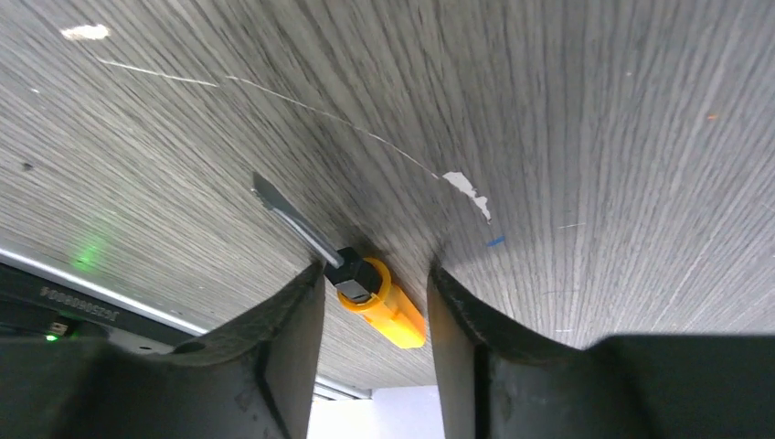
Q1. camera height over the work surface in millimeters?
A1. 64 mm

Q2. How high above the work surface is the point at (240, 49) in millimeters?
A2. 0 mm

